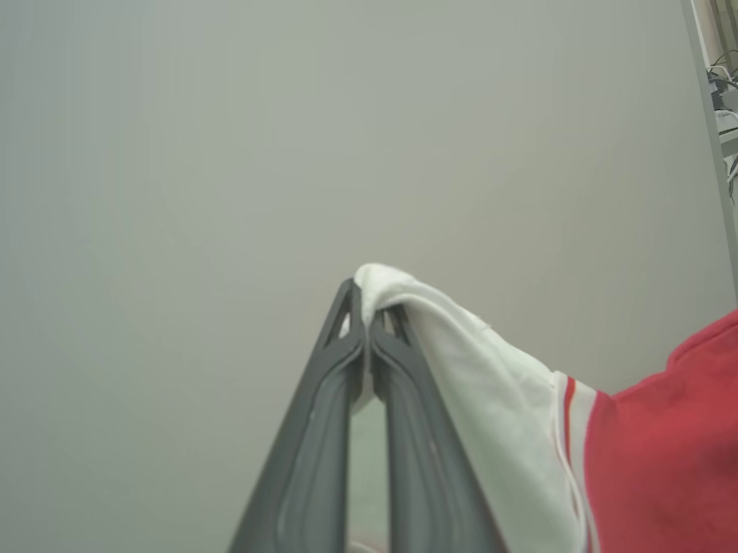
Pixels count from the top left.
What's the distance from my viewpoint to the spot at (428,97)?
0.458 m.
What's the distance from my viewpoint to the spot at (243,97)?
0.400 m.
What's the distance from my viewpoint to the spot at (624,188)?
0.558 m.
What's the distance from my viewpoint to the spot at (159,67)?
0.375 m.
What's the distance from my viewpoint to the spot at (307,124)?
0.420 m.
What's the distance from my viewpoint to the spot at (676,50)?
0.569 m.
